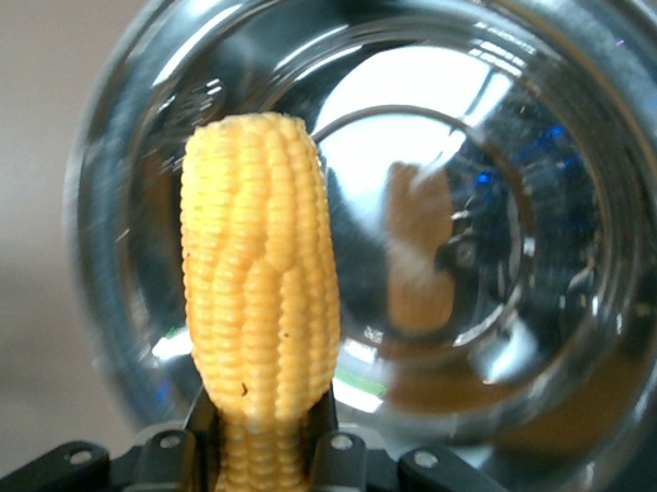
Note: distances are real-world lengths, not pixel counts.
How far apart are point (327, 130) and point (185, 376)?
14.1 cm

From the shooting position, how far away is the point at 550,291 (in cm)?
22.3

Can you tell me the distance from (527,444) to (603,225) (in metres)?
0.096

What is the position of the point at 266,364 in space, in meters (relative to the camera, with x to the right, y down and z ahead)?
(-0.016, 0.031, 0.127)

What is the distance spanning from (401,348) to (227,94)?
154 mm

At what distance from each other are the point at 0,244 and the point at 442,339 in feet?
1.374

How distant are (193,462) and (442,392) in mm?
164

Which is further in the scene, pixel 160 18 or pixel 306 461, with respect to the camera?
pixel 160 18

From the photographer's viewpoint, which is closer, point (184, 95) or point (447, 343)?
point (184, 95)

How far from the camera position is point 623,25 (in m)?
0.147

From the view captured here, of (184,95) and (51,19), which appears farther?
(51,19)

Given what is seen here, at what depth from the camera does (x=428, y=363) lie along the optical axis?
25.5 centimetres

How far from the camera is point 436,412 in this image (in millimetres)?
246

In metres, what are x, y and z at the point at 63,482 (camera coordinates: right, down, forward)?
(-0.055, 0.049, 0.100)

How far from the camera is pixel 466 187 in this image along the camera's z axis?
0.765 ft

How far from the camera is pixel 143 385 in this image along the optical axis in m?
0.227

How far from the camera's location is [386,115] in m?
0.235

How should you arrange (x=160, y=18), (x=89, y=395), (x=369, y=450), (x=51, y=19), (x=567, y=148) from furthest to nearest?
(x=89, y=395) → (x=51, y=19) → (x=567, y=148) → (x=160, y=18) → (x=369, y=450)

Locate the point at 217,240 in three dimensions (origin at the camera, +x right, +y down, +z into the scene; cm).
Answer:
(-2.9, -0.1, 12.4)

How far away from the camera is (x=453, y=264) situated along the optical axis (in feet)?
0.798

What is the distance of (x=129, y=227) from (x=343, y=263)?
0.362 ft

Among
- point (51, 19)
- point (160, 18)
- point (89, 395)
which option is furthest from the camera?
point (89, 395)

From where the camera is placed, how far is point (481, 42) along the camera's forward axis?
195mm
